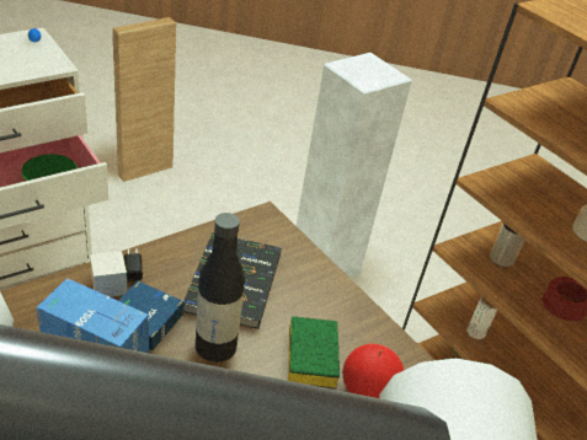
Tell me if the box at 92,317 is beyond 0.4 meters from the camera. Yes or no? Yes.
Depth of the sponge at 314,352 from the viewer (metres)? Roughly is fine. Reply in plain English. As far as I can tell, the sponge at 314,352 is 1.00 meters from the camera.
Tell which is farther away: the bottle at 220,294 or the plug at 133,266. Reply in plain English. In terms of distance to the camera, between the bottle at 220,294 and the plug at 133,266 the larger belongs to the plug.
